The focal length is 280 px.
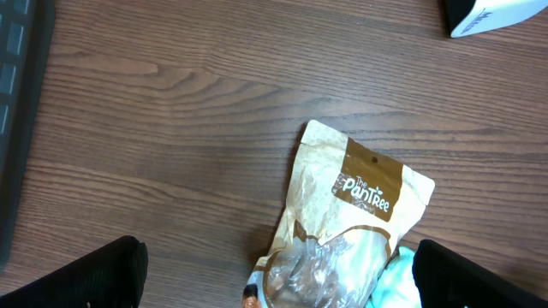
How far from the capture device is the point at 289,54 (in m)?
0.30

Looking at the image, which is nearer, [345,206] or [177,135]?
[345,206]

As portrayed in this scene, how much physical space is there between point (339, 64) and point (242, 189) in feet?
0.55

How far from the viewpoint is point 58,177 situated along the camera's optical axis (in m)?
0.30

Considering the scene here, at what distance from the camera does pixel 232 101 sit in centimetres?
29.7

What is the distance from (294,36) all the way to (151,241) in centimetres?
26.9

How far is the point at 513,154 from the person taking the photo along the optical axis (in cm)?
29.7

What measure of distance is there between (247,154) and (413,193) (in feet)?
0.59

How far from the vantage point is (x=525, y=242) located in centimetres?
29.8

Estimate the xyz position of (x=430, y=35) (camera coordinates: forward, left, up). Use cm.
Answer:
(29.7, -16.7, 12.9)

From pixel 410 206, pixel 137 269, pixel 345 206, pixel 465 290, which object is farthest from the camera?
pixel 410 206

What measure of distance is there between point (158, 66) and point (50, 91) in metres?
0.12

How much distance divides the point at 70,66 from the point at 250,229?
0.861 feet

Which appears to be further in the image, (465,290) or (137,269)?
(137,269)

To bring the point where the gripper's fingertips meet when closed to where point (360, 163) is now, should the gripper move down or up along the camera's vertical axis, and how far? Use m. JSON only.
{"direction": "up", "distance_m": 0.025}

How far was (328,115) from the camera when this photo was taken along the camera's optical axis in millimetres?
297

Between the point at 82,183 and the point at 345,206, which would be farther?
the point at 82,183

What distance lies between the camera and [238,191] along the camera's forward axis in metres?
0.30

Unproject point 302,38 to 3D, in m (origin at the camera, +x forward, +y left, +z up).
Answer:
(0.297, -0.029, 0.125)

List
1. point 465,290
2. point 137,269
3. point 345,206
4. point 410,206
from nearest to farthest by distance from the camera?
1. point 465,290
2. point 137,269
3. point 345,206
4. point 410,206

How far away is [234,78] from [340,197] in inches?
6.48

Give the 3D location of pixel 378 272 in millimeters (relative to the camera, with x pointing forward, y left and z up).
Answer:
(278, -103, -118)

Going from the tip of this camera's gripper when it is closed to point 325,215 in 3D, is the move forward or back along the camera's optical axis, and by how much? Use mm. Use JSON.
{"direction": "forward", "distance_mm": 165}

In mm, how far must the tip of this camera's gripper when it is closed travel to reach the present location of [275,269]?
188

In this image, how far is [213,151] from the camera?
0.30 metres

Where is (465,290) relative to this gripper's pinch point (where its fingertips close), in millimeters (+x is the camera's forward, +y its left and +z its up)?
(-25, -50, -1)

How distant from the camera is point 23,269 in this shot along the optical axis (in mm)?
299
